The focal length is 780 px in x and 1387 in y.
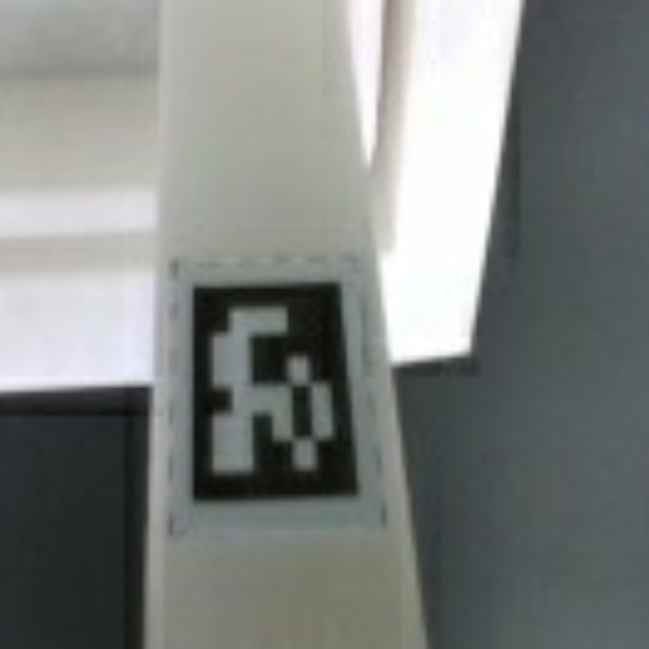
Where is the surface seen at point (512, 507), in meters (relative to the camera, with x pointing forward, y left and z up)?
(0.259, -0.060, -0.033)

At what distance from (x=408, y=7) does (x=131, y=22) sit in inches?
2.50

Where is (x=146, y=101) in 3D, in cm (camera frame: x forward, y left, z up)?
(17.7, 4.1, 2.9)

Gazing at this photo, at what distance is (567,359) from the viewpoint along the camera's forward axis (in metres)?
0.23

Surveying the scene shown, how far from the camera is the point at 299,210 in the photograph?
97 millimetres

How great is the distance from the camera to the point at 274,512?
8.3 centimetres

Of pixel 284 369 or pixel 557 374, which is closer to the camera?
pixel 284 369

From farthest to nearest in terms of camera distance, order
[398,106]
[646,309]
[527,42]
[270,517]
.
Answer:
[646,309] > [527,42] > [398,106] > [270,517]

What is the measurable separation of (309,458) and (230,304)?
0.01 m

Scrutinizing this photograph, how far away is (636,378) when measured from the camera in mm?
241

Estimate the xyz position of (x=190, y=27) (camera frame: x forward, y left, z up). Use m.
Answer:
(0.107, 0.018, 0.023)

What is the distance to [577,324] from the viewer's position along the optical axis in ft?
0.75

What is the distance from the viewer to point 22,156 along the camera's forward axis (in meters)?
0.17

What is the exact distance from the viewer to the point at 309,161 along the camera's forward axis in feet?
0.33

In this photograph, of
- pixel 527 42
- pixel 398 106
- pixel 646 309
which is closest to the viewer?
pixel 398 106

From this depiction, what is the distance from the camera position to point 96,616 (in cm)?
26.4

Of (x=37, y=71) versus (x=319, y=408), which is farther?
(x=37, y=71)

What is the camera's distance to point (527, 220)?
213 millimetres

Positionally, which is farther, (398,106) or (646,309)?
(646,309)

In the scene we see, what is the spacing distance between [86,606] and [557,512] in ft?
0.52

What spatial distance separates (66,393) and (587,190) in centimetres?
14.6

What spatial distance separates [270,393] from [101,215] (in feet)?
0.29

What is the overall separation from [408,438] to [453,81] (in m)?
0.09
